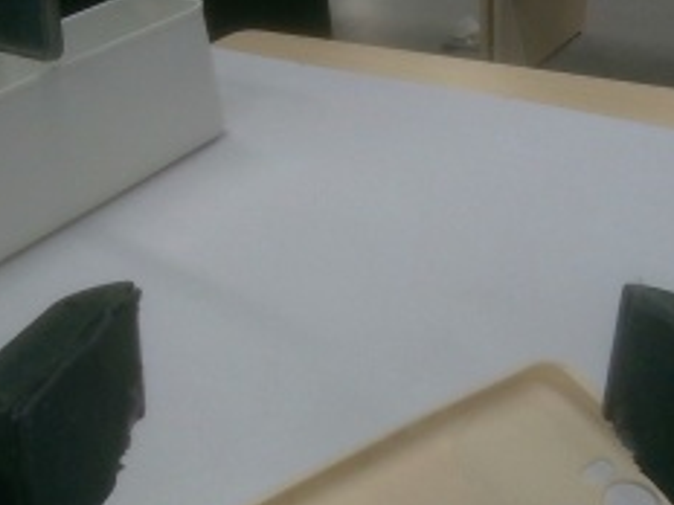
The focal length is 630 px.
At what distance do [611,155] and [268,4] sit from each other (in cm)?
129.4

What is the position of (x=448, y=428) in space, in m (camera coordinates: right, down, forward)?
(0.043, 0.067, 0.240)

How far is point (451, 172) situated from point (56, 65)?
0.786 ft

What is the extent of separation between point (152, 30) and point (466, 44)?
2130mm

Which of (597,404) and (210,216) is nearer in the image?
(597,404)

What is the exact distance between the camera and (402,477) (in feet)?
0.744

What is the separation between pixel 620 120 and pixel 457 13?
2417 mm

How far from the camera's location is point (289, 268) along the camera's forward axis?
33.6cm

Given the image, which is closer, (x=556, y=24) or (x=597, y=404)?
(x=597, y=404)

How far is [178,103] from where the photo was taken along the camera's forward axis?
1.411 feet

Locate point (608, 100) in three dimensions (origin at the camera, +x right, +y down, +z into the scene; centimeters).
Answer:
(19.9, -11.2, 47.2)

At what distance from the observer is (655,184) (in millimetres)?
346

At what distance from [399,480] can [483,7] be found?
6.098 ft

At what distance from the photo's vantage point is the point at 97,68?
37.9 centimetres

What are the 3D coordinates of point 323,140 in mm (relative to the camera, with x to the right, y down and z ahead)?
(-9, -77, 443)

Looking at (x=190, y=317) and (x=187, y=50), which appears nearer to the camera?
(x=190, y=317)

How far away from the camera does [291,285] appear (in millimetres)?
324

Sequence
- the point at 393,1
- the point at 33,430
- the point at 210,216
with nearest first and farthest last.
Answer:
the point at 33,430
the point at 210,216
the point at 393,1

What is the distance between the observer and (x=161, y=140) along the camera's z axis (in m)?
0.430

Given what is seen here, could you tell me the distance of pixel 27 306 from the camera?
1.121 feet

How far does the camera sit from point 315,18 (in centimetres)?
164.5

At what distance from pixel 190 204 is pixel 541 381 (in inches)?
9.62

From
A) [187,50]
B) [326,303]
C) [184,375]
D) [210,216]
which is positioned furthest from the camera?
[187,50]
